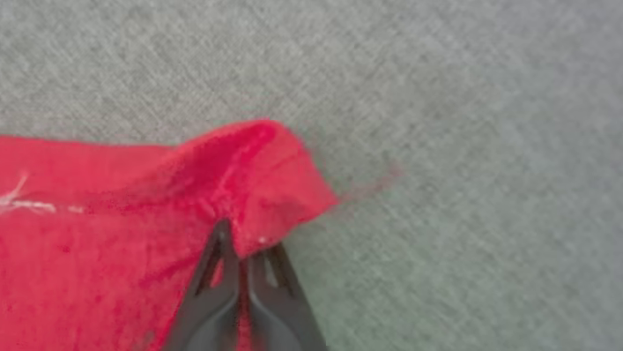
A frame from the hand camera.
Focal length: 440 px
Prompt: Which one is more in the foreground, the spot at pixel (85, 275) or the spot at pixel (474, 32)?
Response: The spot at pixel (85, 275).

Prompt: Need depth of the spot at pixel (383, 73) from the camera.
Response: 10.8 centimetres.

Prompt: Tell me the distance from the viewpoint to the spot at pixel (426, 238).
Response: 10.8 centimetres.

Prompt: How far away does the spot at pixel (330, 50) sit from the point where this was shot?
Response: 10.6 centimetres.

Prompt: If I drew a straight line from the spot at pixel (426, 238) to the spot at pixel (257, 221), how long would it be?
Response: 4.3 centimetres.

